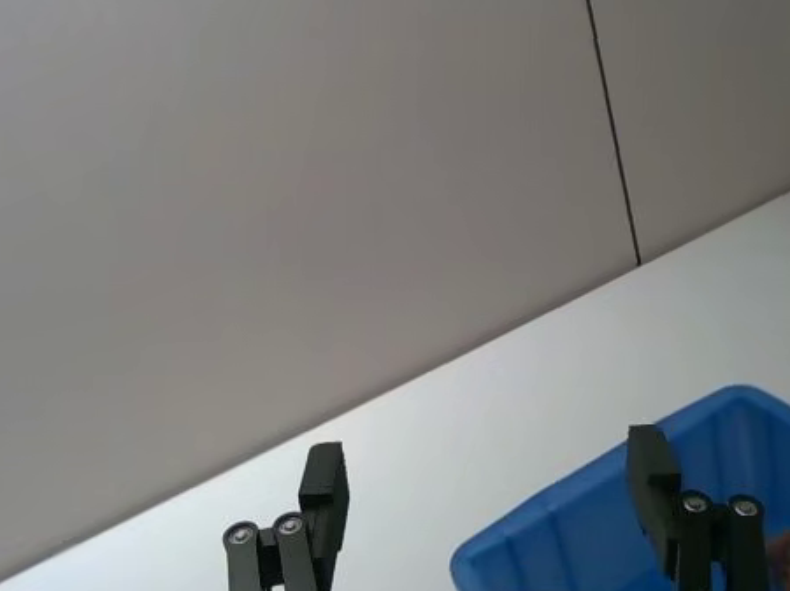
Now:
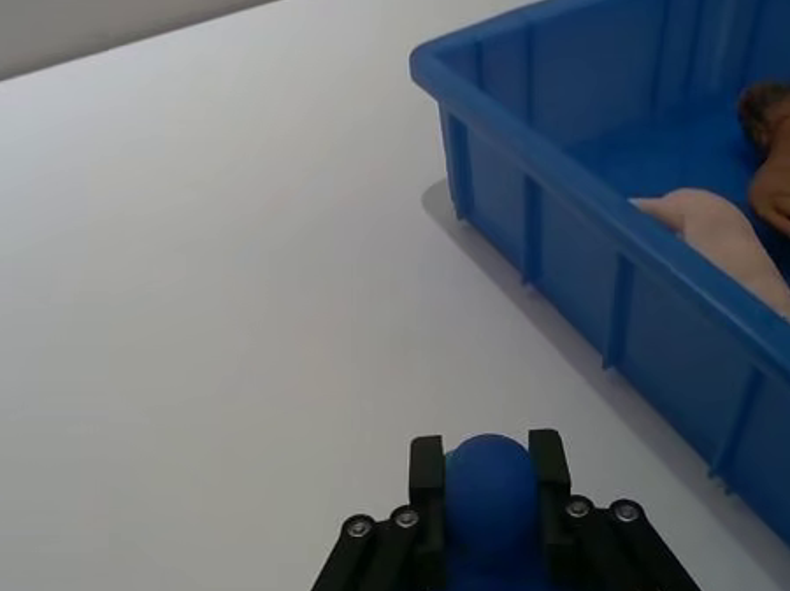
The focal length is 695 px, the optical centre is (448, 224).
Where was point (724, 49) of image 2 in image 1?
[750, 474]
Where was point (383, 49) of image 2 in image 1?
[450, 462]
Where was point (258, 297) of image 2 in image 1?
out of view
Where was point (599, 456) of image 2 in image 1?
out of view
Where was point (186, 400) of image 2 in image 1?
out of view
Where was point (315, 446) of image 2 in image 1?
out of view
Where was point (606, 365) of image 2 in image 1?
out of view
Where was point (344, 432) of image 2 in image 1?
out of view
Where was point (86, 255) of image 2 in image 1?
out of view
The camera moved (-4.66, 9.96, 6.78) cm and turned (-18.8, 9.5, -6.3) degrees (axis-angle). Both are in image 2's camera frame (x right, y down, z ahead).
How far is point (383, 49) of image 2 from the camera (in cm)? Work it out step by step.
Same point in image 1: (450, 462)
Lens distortion: small
With the camera's turn undone = (450, 462) rotated by (18.8, -9.5, 6.3) degrees = (323, 220)
Parallax in y = 220 - 49 = 171 px
Pixels from centre = 220 - 224 = -4 px
Depth = (focal length * move down - pixels from centre * move ahead) / parallax = (695 * 9.96 - (-4) * 6.78) / 171 = (6922.2 - (-27.12)) / 171 = 6949.32 / 171 = 40.6 cm
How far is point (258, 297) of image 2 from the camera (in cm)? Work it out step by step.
Same point in image 1: out of view, so can't triangulate
Depth by eye: about 25.7 cm
